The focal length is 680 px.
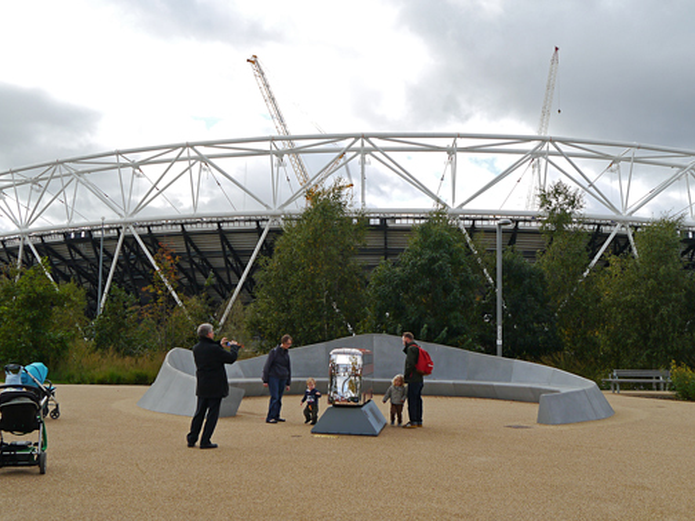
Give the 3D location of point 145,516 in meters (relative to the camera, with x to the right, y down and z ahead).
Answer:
(-1.42, 1.79, 4.70)

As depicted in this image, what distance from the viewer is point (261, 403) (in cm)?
1478

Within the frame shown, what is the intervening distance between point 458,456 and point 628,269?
18346 mm

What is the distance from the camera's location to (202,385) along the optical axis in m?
7.75

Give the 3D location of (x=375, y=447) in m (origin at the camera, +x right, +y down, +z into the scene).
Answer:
(0.35, 2.29, 8.30)

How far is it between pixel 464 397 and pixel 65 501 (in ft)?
41.2

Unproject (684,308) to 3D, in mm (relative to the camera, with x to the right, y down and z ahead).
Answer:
(11025, 1556, 22387)

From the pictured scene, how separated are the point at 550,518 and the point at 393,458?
2.74 m

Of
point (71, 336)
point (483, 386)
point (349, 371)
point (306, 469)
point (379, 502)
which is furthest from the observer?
point (71, 336)

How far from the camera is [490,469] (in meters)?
6.88

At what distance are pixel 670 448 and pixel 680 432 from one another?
1.93 meters

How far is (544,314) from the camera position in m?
25.2

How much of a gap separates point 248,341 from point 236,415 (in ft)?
76.2

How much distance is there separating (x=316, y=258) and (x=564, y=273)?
958cm

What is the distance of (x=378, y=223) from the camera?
1392 inches

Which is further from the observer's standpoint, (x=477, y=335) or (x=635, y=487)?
(x=477, y=335)

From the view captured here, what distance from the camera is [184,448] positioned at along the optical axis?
7.78 meters

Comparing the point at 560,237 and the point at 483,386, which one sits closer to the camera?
the point at 483,386

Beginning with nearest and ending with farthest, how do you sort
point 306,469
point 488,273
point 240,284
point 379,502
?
1. point 379,502
2. point 306,469
3. point 488,273
4. point 240,284

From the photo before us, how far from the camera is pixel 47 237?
4131cm

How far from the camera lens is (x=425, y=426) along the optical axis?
1060 centimetres

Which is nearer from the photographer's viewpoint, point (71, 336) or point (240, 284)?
point (71, 336)

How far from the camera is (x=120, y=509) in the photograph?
486 centimetres
